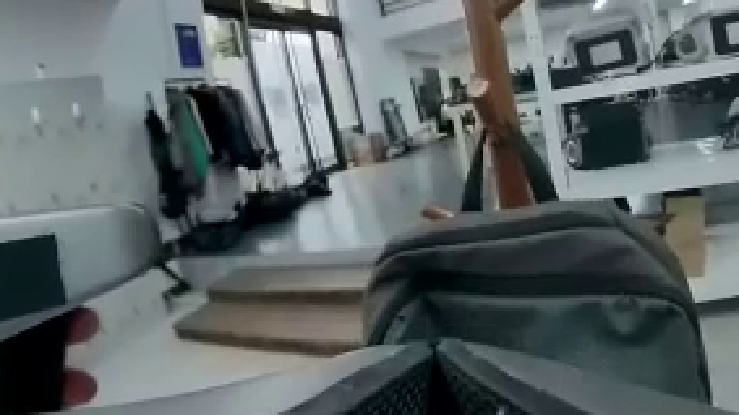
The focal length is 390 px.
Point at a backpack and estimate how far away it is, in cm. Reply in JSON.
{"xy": [575, 283], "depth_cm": 25.2}
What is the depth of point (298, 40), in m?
5.811
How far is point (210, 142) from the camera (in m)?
3.236
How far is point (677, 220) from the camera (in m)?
1.338
